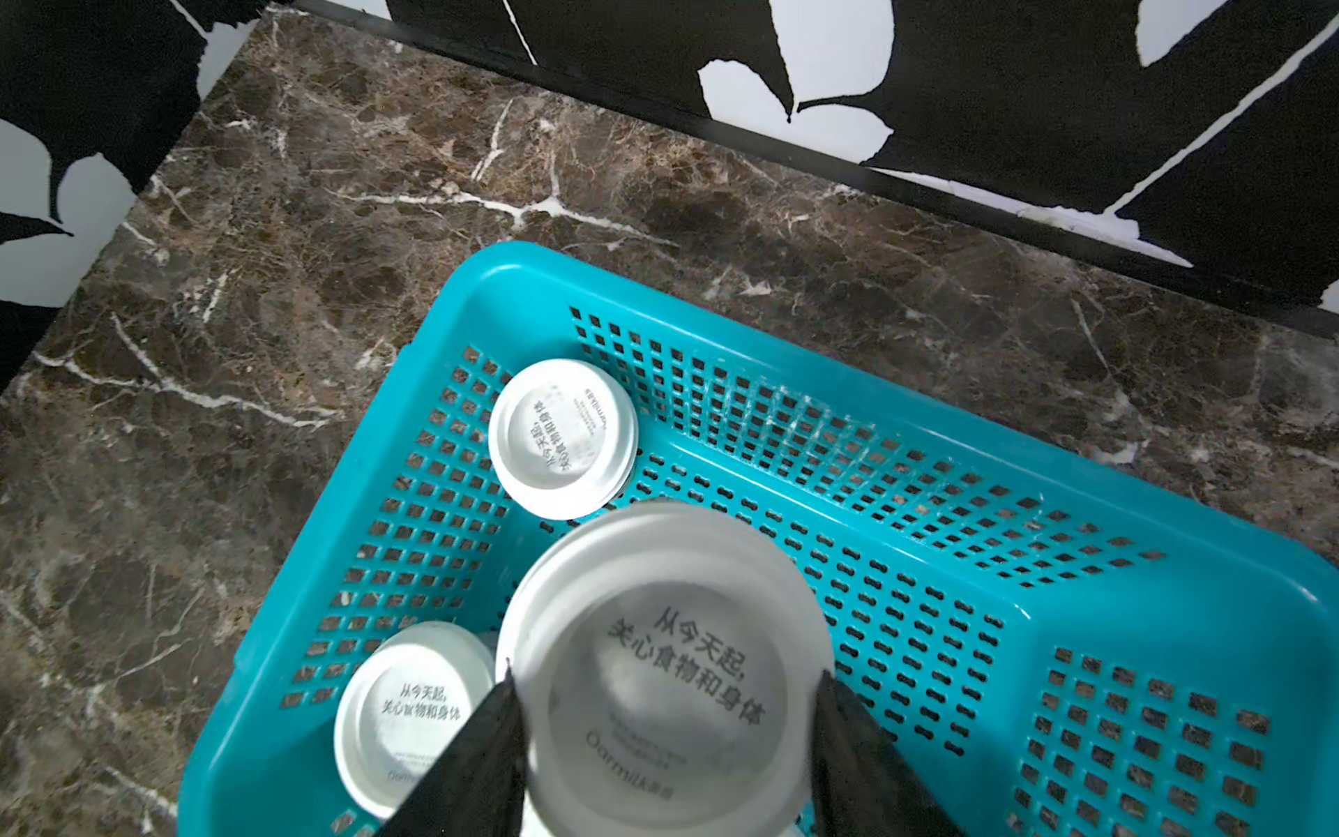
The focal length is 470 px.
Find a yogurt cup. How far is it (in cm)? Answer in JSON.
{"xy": [565, 416], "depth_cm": 22.5}
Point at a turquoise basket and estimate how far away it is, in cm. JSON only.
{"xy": [1085, 640], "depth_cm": 21.4}
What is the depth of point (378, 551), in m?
0.22
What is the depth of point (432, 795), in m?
0.07
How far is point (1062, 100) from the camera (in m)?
0.25
